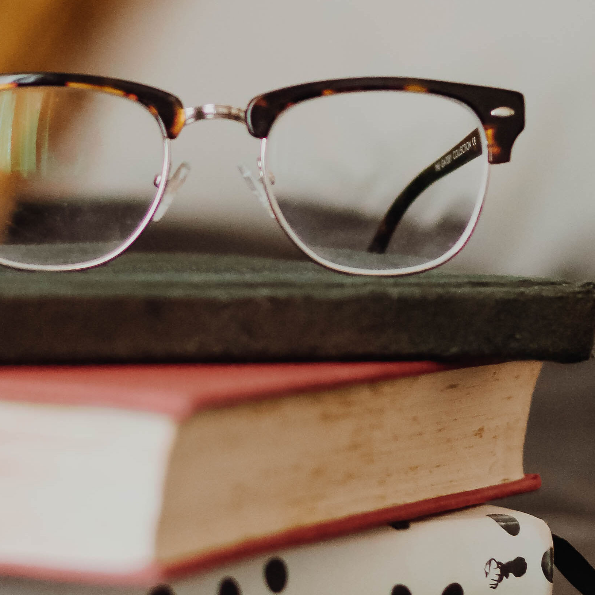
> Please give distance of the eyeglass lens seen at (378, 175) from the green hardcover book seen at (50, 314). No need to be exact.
18 centimeters
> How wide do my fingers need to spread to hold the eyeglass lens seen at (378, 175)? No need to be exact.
5 centimeters
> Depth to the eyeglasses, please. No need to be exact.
45 centimeters
